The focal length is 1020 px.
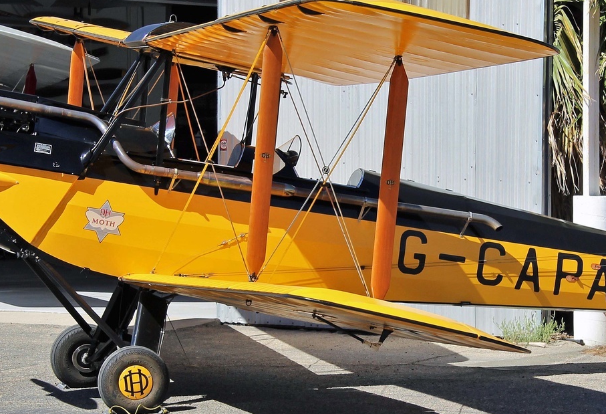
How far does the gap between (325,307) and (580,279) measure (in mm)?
3133

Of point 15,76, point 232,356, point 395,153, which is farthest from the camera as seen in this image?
point 15,76

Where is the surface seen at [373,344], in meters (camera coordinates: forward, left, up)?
(6.07, -0.42, -0.82)

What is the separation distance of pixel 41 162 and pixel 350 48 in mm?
2115

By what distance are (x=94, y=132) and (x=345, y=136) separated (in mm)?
4036

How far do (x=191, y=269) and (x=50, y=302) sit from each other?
6.03 metres

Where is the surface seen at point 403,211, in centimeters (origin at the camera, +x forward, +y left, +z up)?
(741, -73, -3)

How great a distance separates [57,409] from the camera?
692 cm

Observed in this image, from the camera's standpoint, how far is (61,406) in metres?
7.03

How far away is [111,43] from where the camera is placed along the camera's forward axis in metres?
8.12

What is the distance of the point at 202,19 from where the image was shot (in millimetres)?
19935

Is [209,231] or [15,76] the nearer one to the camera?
[209,231]

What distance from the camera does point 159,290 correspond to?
260 inches

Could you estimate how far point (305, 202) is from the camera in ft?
23.7

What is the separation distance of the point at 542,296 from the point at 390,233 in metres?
1.76

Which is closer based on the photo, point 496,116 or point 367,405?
point 367,405

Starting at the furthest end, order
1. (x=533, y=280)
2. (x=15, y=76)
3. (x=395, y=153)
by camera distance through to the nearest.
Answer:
(x=15, y=76)
(x=533, y=280)
(x=395, y=153)

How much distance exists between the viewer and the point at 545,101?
9601mm

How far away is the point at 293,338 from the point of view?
33.2ft

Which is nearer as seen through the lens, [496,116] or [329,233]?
[329,233]

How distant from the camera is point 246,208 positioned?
23.4 ft

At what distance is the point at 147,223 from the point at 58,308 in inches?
215

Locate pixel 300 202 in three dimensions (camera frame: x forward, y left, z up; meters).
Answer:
(7.25, 0.02, 0.03)
